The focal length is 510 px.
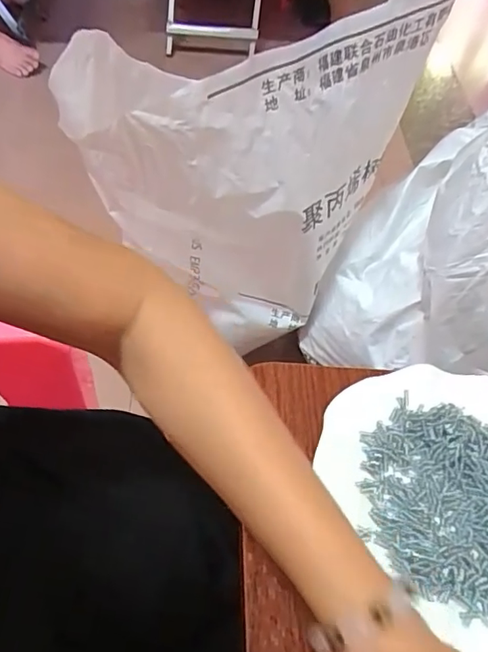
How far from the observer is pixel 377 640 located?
0.672 ft

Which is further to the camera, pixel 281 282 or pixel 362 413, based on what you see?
pixel 281 282

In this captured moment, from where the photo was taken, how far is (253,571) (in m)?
0.303

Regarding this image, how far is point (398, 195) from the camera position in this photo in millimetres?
783

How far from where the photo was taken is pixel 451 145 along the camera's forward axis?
762 mm

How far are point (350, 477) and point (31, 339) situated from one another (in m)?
0.268

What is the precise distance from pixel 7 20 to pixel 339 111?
1.302 meters

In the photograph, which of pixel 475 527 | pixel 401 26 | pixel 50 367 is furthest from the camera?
pixel 401 26

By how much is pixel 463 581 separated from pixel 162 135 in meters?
0.455

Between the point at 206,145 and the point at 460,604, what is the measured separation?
1.515 feet

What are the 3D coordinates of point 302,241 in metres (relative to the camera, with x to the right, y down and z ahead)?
(0.070, -0.107, 0.688)

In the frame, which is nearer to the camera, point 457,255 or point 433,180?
point 457,255

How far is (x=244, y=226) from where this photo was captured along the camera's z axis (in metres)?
0.669

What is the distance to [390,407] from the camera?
0.369 metres

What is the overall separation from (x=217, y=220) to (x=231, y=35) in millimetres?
1175

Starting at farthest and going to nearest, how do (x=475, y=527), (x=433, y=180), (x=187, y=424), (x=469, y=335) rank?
(x=433, y=180)
(x=469, y=335)
(x=475, y=527)
(x=187, y=424)

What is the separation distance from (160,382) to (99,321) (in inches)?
1.90

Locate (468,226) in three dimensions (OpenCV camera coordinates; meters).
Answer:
(0.249, -0.110, 0.631)

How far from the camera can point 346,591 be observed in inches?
8.44

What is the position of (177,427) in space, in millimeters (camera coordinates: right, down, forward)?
(-39, 58, 281)

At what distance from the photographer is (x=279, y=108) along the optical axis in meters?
0.567

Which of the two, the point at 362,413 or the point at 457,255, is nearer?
the point at 362,413

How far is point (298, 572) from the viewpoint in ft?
0.736
